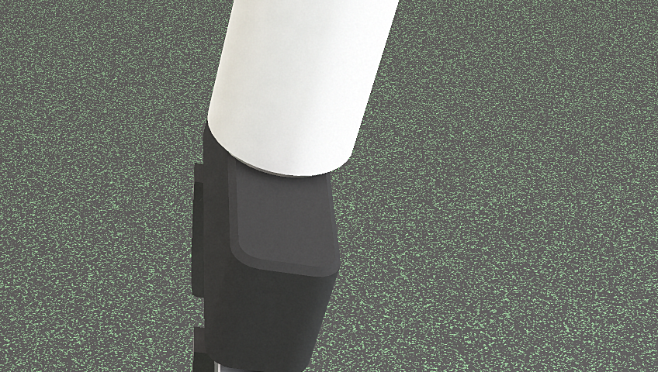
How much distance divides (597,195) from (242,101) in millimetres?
1194

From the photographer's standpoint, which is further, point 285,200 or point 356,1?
point 285,200

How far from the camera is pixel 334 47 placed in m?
0.38

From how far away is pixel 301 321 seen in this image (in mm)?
385

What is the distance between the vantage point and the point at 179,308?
130.6 centimetres

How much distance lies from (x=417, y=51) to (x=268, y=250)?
65.05 inches

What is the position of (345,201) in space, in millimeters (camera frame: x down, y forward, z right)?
(17, 1528, 18)

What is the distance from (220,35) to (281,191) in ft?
5.58

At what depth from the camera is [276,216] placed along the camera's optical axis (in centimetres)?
38.9

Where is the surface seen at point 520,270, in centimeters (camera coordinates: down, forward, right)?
(8.0, 137.8, 18.2)

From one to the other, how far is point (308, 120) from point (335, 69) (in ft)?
0.06

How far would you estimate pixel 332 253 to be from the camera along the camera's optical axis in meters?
0.38

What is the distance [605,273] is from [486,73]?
0.60 metres

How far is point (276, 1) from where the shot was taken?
1.218 ft

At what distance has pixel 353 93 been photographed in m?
0.39

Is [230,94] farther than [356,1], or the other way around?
[230,94]

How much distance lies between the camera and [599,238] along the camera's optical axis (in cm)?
144.5

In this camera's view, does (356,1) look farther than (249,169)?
No

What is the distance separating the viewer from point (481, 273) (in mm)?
1371

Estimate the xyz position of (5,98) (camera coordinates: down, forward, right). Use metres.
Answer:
(-0.110, 1.826, -0.407)

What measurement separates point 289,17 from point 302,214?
0.06 metres
